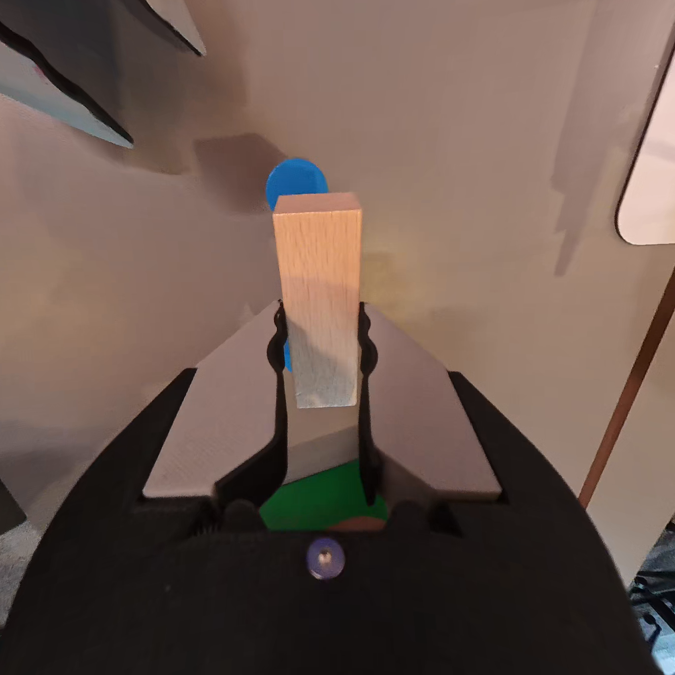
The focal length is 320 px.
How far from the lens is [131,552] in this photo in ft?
0.171

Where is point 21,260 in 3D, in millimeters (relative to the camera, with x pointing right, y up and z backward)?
(-196, 48, -190)

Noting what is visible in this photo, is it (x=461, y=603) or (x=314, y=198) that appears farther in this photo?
(x=314, y=198)

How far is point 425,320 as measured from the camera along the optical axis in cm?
26.7

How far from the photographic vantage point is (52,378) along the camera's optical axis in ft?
0.739

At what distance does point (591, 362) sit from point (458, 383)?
312 millimetres

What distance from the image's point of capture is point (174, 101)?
174 millimetres

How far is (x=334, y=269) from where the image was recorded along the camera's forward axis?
0.384 feet

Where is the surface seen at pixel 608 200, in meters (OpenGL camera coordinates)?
(0.203, 0.103, -0.253)

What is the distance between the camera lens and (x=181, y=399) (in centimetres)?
8.2

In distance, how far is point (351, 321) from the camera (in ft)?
0.422

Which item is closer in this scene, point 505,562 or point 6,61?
point 505,562

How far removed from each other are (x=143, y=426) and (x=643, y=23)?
1.121ft

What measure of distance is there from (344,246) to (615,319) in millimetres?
313

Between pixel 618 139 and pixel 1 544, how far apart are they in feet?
6.900

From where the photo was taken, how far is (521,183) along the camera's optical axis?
0.234m

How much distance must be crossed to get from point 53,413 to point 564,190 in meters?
0.414

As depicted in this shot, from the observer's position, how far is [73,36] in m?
0.155

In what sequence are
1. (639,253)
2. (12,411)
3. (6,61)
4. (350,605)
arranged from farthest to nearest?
(639,253), (12,411), (6,61), (350,605)

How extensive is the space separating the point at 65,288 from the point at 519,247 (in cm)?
32.2

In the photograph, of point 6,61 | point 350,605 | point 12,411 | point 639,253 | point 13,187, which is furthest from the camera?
point 639,253

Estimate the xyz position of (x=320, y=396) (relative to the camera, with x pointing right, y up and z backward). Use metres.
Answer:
(-0.008, -0.027, -0.146)

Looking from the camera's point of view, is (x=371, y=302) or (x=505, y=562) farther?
(x=371, y=302)
